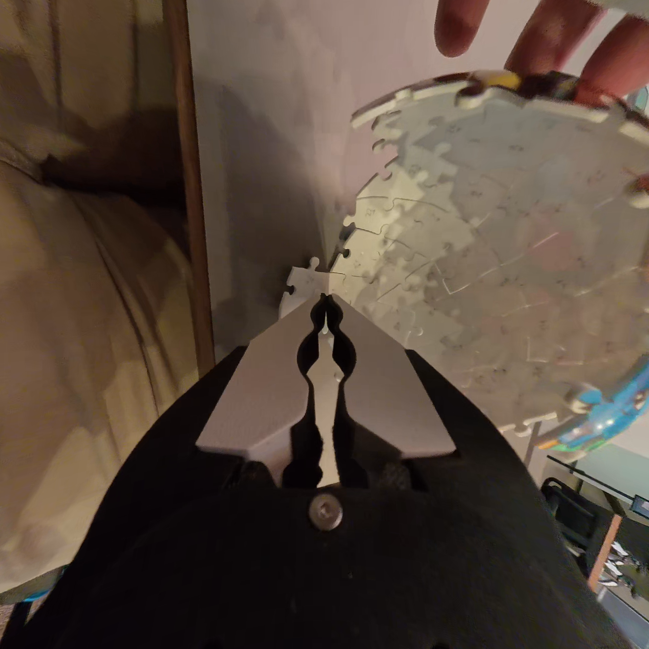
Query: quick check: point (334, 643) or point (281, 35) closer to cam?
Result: Point (334, 643)
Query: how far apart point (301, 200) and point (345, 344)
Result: 7.9 centimeters
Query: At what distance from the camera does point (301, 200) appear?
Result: 13.4 centimeters
